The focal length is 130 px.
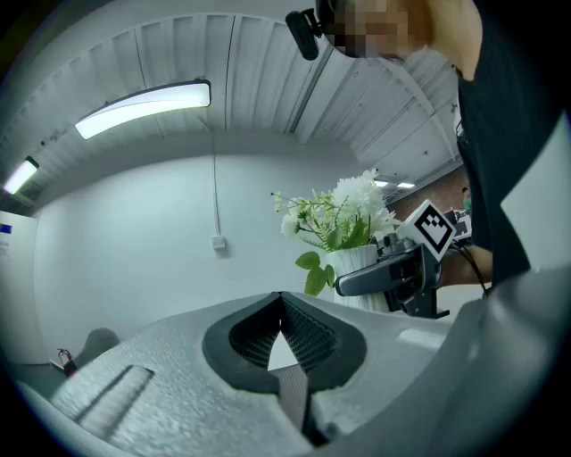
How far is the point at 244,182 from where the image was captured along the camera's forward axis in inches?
45.72

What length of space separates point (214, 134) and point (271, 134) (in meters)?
0.67

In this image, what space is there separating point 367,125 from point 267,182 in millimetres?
1848

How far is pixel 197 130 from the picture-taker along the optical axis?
1163mm

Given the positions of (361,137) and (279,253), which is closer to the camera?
(279,253)

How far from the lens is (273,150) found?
1381mm

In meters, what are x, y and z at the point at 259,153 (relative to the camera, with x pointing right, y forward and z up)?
(-0.284, 1.312, 0.788)

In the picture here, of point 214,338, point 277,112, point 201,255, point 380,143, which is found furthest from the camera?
point 380,143

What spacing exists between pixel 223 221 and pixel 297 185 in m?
0.79

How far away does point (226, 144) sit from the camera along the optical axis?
122.1cm

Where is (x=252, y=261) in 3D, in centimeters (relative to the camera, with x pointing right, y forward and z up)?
(-25.3, 99.8, -26.7)

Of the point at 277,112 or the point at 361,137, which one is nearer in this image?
the point at 277,112

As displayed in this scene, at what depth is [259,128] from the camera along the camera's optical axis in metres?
1.44

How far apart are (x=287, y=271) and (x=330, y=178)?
1.18 metres

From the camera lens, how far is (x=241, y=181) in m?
1.15

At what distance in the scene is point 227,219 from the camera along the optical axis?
1.03 meters

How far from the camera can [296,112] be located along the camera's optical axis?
1.33 meters

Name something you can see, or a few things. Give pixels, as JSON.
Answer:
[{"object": "vase", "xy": [354, 267]}]
